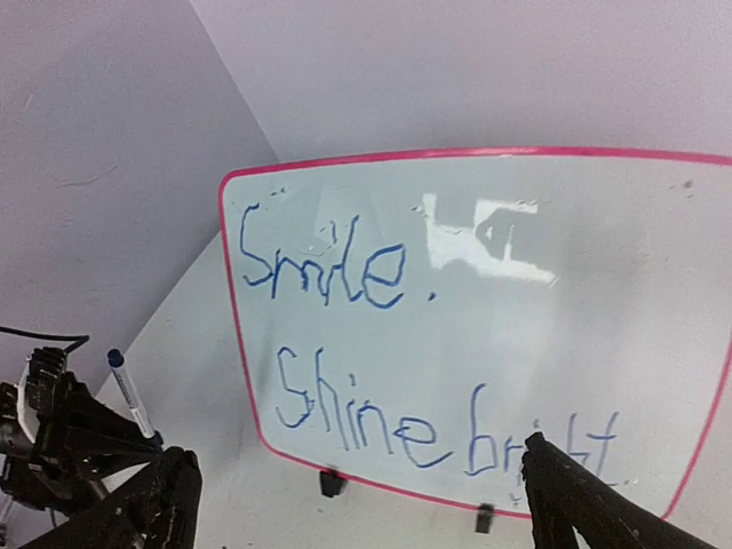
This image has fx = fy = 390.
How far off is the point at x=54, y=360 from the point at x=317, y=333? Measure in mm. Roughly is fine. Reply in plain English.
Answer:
They're about 213mm apart.
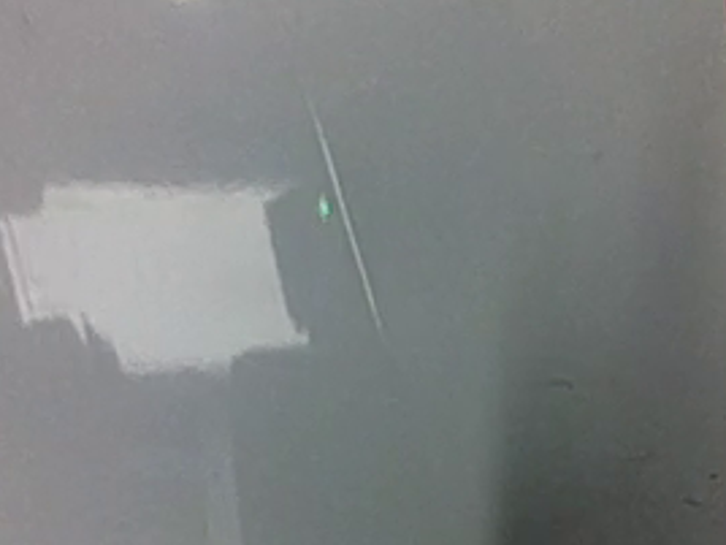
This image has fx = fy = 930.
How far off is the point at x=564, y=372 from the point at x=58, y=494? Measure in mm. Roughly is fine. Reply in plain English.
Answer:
They're about 80mm apart.
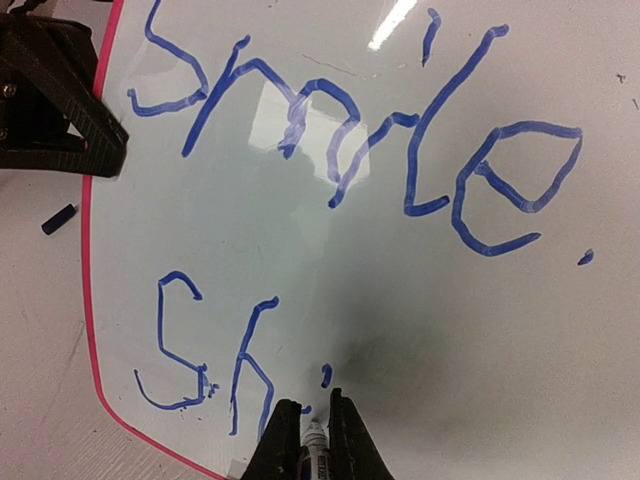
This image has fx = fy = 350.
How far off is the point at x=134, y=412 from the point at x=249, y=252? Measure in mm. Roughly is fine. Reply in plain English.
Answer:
They're about 149mm apart.
